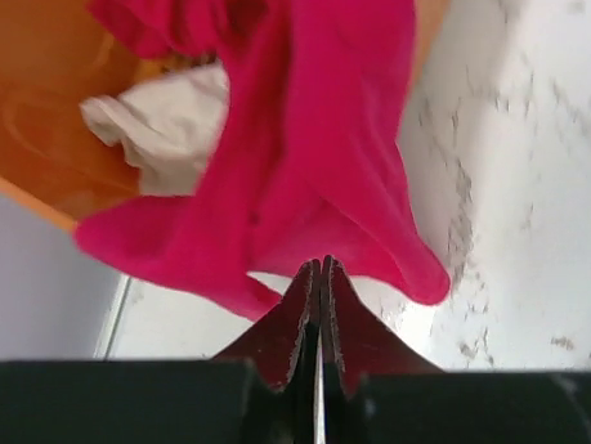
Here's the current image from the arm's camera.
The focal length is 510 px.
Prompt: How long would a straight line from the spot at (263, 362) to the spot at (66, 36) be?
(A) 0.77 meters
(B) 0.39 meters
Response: B

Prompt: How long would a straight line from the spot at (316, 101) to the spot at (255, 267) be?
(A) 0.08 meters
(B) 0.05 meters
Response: A

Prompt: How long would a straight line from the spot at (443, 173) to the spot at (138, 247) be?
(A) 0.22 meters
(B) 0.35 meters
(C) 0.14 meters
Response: A

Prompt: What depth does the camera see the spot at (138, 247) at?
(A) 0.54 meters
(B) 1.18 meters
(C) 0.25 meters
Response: C

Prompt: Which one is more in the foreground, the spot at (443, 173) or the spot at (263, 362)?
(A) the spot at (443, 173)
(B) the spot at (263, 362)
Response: B

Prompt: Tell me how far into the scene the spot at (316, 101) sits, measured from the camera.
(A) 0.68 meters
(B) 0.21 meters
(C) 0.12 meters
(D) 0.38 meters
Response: B

